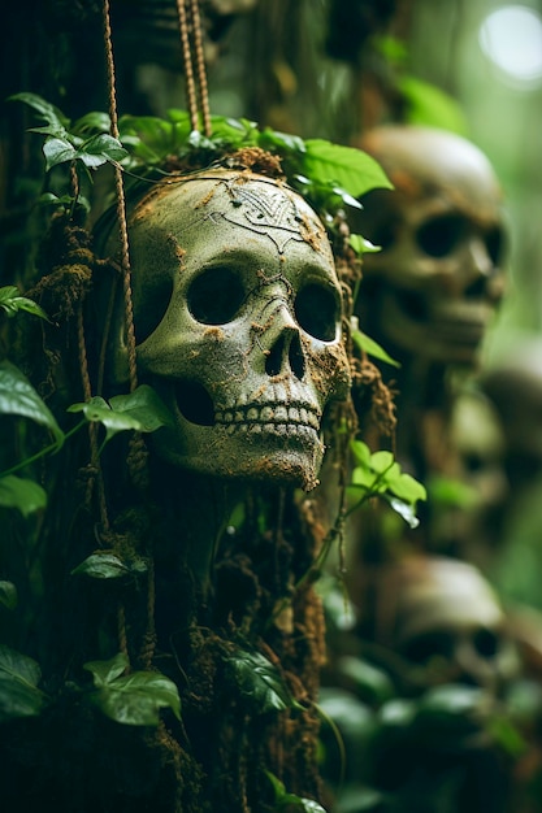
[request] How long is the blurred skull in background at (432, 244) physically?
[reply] Looks like 21.5 centimeters.
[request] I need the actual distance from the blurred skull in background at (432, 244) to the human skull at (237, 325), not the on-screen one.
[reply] approx 53.1 centimeters
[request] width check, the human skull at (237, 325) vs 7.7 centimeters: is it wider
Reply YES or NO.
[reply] YES.
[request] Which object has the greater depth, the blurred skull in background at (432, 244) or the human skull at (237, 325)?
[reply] The blurred skull in background is further.
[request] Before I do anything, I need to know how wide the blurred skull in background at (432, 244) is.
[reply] I'd say 13.6 centimeters.
